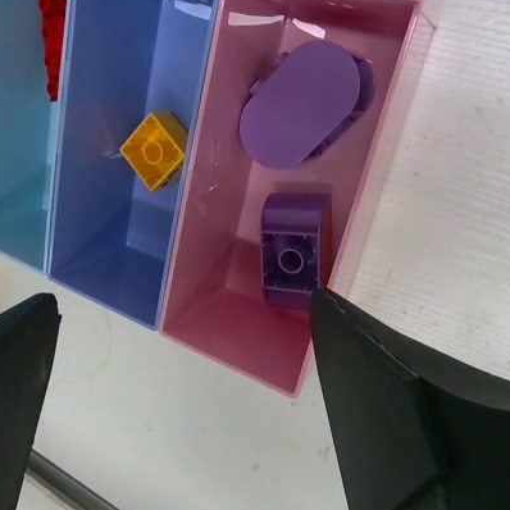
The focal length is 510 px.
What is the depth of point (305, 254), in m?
0.253
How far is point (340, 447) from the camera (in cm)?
11.9
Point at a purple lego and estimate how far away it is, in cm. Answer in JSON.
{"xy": [294, 218], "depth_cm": 25.2}
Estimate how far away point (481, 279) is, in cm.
24.0
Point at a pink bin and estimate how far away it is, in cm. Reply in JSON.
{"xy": [273, 10], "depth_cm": 23.4}
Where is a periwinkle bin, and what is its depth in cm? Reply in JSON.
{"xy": [140, 4], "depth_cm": 26.5}
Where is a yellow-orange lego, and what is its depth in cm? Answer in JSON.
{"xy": [154, 148], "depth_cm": 28.0}
